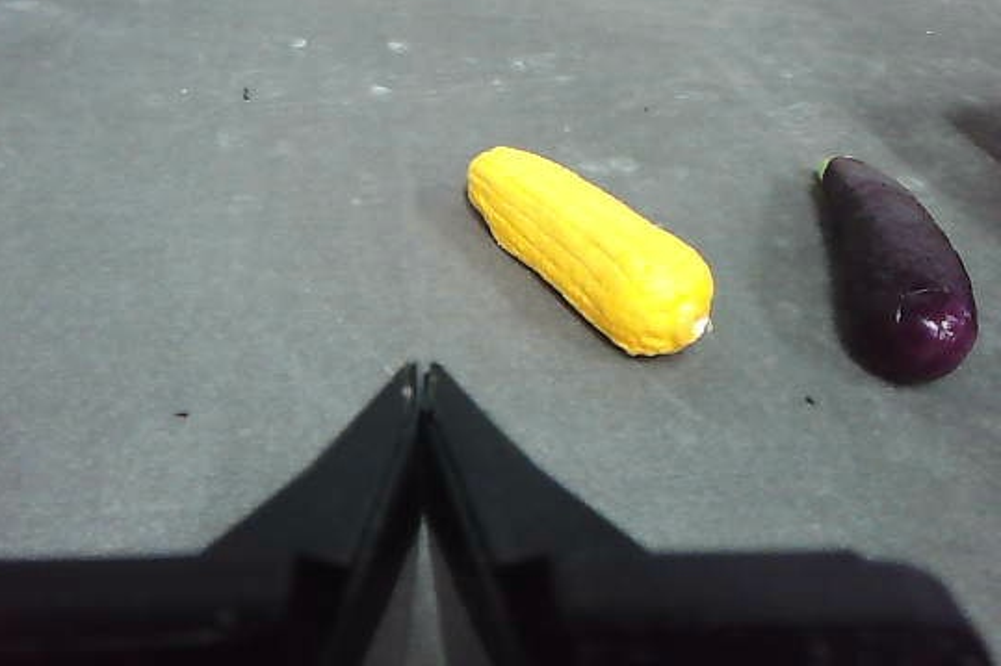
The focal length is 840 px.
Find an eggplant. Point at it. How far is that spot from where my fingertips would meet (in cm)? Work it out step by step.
Where the fingertips would meet: at (420, 392), depth ≈ 13.3 cm
Eggplant: at (899, 268), depth ≈ 31.8 cm
Ahead = object depth - fingertip depth = 31.8 - 13.3 = 18.5 cm
Right of the fingertips ≈ 17.9 cm
Down from the fingertips ≈ -1.0 cm
Distance = sqrt(ahead^2 + right^2 + down^2) = sqrt(18.5^2 + 17.9^2 + (-1.0)^2) = 25.8 cm
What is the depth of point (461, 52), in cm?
54.6
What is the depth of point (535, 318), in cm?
32.9
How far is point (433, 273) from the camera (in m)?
0.347
